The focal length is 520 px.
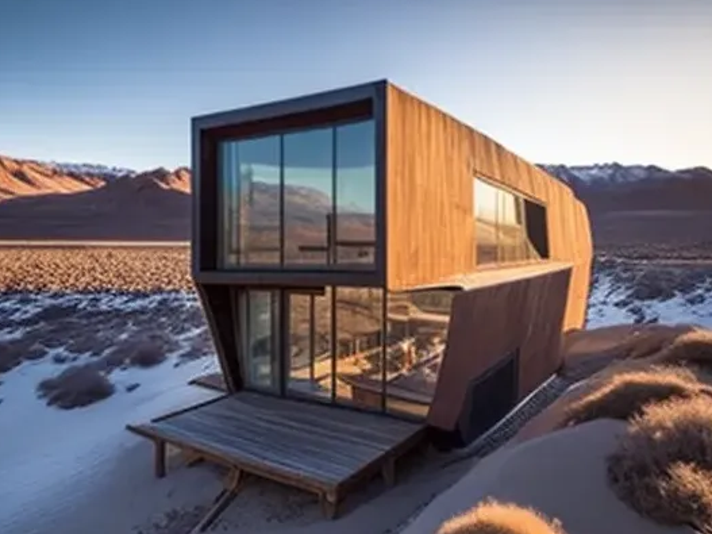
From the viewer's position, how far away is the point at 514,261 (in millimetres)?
12506

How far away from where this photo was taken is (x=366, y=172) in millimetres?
7378

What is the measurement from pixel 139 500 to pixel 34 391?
8.10m

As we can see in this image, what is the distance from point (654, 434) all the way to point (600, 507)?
3.14 feet

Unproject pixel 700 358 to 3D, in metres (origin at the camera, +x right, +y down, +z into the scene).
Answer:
(5.08, 1.38, 8.06)

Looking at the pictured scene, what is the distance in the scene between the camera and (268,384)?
9323mm

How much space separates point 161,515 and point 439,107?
24.1 feet

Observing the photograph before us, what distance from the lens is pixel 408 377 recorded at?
8366 millimetres

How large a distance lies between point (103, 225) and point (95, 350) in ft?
167

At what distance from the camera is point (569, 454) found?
15.9ft

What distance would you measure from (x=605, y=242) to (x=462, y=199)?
2174 inches

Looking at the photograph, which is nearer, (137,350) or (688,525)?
(688,525)

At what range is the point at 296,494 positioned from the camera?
7.05m

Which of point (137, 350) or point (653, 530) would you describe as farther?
point (137, 350)

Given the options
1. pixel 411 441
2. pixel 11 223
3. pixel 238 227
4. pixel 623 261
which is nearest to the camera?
pixel 411 441

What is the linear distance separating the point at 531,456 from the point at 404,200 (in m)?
3.73

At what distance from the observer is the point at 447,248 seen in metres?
8.82

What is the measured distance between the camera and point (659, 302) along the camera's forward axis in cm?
2497

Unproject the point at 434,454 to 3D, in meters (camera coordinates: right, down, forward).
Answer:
(1.20, 2.90, 8.01)

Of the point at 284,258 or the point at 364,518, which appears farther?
the point at 284,258

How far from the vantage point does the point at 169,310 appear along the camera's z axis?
23027 millimetres

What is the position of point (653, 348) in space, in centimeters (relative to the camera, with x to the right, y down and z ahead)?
(581, 161, 1061)

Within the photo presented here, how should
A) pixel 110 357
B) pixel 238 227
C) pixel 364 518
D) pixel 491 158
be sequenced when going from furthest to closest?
1. pixel 110 357
2. pixel 491 158
3. pixel 238 227
4. pixel 364 518
